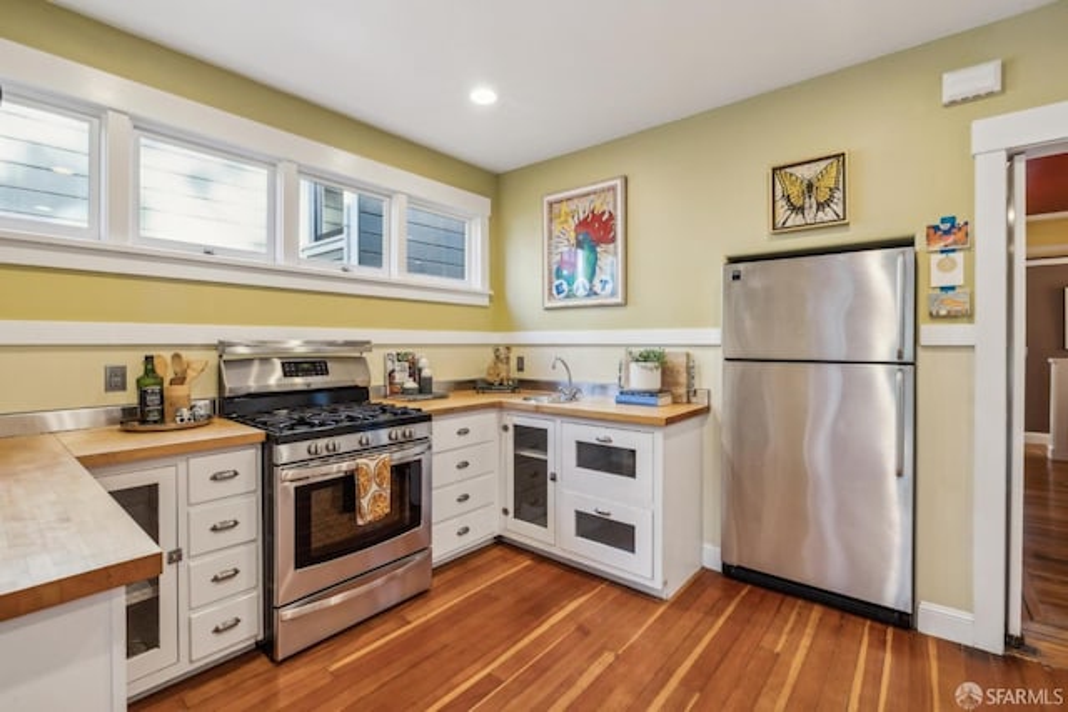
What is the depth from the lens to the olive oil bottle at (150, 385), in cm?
204.7
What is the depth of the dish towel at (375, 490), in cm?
220.9
